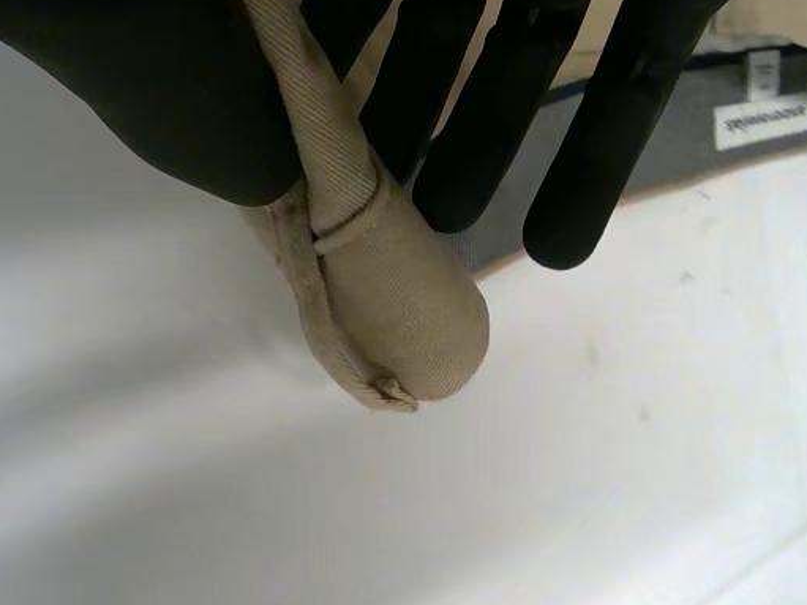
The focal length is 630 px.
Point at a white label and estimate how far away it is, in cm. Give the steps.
Location: (766, 119)
Endpoints: (764, 100), (771, 139)
Apparent span = √((771 − 764)² + (139 − 100)²) = 40 px
Actual span ≈ 1.7 cm
Depth = focal length × actual span ÷ apparent span = 630 × 1.7 ÷ 40 = 26.8 cm
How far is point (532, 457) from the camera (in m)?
0.213
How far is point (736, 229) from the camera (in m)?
0.257
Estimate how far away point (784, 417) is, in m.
0.272
